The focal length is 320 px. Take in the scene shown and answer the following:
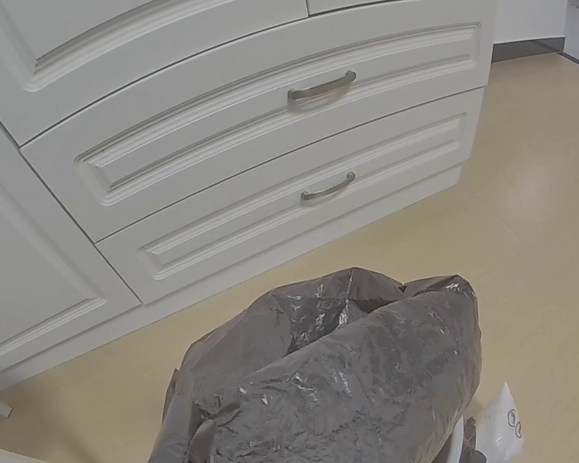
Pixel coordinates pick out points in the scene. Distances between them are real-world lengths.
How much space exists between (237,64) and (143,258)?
32.9 centimetres

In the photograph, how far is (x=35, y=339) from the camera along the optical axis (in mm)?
463

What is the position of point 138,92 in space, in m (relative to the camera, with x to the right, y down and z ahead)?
(-0.167, -0.172, 0.341)

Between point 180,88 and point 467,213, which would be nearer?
point 180,88

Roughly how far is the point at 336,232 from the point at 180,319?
0.38m

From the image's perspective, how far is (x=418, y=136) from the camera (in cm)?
62.4

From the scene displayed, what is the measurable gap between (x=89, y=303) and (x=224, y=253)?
0.27 m

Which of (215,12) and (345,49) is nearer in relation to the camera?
(215,12)

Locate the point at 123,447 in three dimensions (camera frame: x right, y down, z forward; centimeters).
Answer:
(-28.2, 38.4, 42.7)

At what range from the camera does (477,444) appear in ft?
1.16

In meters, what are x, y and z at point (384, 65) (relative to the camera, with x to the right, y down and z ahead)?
(0.152, -0.254, 0.485)

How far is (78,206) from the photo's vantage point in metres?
0.38

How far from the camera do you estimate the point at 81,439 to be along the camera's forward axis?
1.421 feet

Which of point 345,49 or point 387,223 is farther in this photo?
point 387,223

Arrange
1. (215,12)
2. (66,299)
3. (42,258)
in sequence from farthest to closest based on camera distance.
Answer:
1. (66,299)
2. (42,258)
3. (215,12)

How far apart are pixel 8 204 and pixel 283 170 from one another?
41.0 cm

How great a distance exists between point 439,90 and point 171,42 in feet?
1.53

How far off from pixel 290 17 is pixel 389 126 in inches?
10.43

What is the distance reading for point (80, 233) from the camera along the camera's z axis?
0.40 metres

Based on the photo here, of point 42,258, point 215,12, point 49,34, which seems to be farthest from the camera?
point 42,258

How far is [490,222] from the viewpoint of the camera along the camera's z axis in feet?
2.36

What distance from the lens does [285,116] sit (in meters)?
0.46

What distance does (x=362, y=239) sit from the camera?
715 mm
